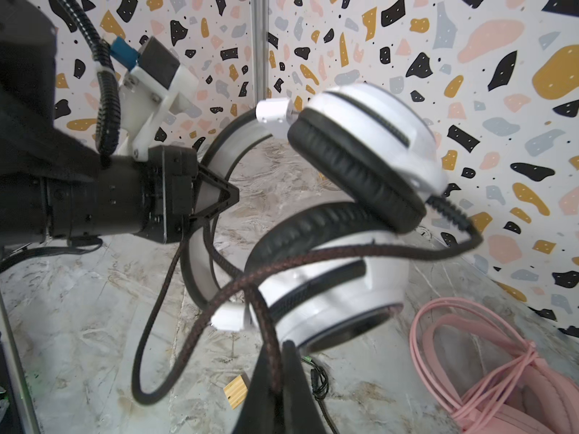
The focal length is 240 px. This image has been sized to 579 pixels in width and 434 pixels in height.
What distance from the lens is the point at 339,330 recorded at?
117 millimetres

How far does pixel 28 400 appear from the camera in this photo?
342 millimetres

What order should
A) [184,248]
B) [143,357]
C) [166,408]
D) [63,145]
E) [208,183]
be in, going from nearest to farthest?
[63,145], [184,248], [208,183], [166,408], [143,357]

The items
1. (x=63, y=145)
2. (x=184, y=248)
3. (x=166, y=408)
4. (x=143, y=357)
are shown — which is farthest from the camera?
(x=143, y=357)

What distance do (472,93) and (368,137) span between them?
41.3 cm

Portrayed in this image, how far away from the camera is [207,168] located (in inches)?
8.80

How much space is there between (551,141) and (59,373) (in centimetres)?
81.2

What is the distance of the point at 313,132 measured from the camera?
0.133 metres

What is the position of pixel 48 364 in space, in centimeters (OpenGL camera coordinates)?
(-38.2, -21.8, -36.8)

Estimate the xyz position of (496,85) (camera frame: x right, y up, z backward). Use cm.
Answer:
(31.3, 18.8, -38.4)

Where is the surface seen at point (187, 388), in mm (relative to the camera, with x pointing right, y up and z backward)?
(-158, -247, -370)

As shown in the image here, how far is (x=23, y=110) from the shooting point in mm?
90

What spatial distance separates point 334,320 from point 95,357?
0.459m

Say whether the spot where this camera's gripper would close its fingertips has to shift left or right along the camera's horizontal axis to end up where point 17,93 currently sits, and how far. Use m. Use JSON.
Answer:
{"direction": "left", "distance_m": 0.104}

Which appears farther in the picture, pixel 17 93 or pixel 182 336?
pixel 182 336

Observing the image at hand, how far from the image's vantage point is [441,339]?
447mm

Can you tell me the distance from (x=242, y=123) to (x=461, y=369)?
503mm

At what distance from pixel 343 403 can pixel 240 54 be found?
29.67 inches

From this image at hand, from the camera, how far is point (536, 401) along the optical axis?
0.343 metres

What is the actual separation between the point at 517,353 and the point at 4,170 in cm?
61.1

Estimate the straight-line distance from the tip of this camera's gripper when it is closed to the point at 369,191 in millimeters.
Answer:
81

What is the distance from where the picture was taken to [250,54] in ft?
2.158

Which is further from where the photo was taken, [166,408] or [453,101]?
[453,101]

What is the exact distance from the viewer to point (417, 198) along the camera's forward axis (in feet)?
0.420

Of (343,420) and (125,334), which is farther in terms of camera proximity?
(125,334)

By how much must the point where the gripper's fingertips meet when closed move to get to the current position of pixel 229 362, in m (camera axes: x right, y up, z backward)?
(-0.093, -0.172, -0.300)

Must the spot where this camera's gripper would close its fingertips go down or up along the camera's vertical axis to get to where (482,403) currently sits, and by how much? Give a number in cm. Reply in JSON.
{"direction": "down", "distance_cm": 18.3}
